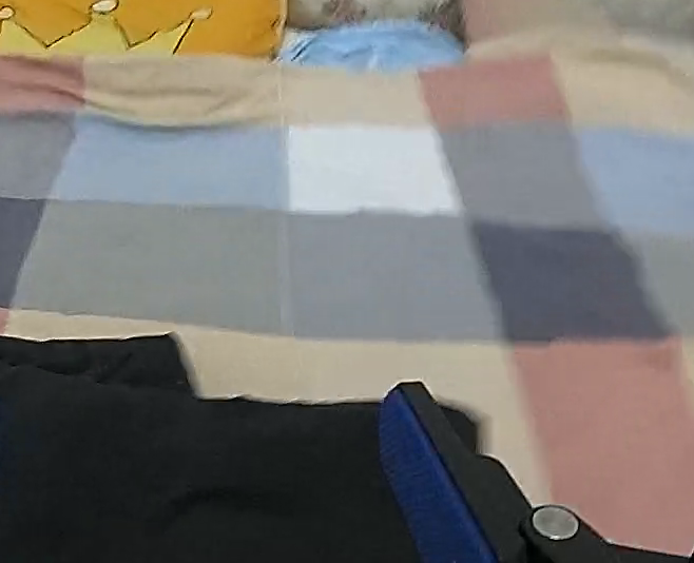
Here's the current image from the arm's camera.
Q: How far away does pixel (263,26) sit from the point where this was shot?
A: Around 0.904 m
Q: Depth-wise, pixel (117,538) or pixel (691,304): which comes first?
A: Pixel (117,538)
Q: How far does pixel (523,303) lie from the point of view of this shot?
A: Around 0.601 m
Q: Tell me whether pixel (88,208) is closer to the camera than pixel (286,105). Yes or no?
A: Yes
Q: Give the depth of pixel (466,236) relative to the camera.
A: Around 0.659 m
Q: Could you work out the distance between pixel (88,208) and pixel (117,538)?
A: Around 0.488 m
